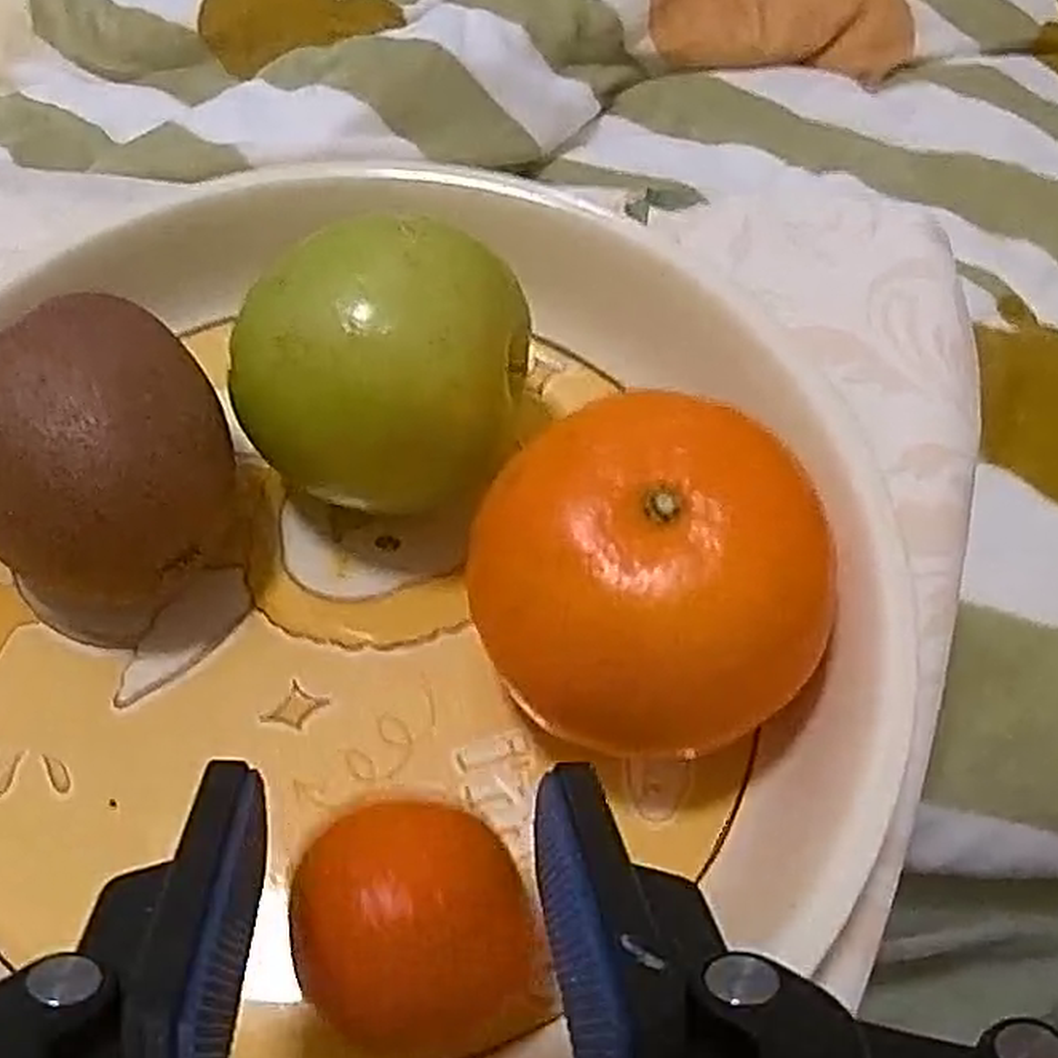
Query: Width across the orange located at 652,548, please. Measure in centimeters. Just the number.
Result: 5.5
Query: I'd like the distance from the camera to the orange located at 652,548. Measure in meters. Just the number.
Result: 0.132
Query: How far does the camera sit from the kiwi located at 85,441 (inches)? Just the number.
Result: 6.3
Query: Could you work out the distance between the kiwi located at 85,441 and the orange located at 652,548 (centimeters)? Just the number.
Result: 9.4
